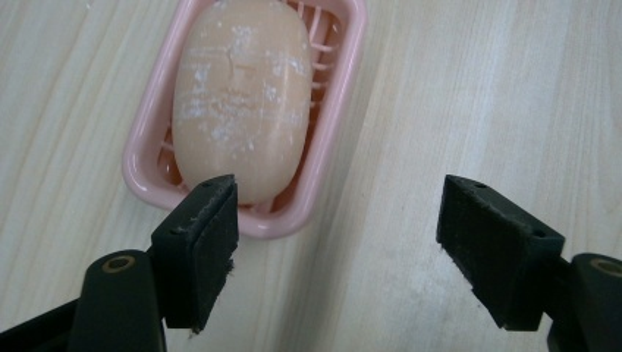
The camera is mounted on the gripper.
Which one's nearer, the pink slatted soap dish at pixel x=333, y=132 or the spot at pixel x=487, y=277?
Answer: the spot at pixel x=487, y=277
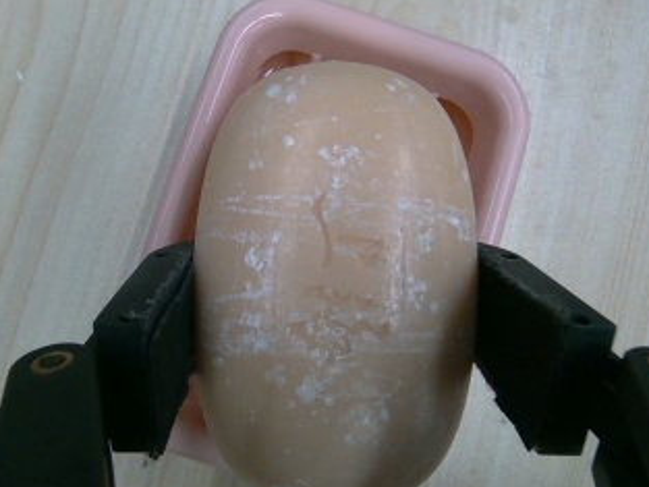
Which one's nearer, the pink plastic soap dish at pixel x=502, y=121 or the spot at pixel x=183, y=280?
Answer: the spot at pixel x=183, y=280
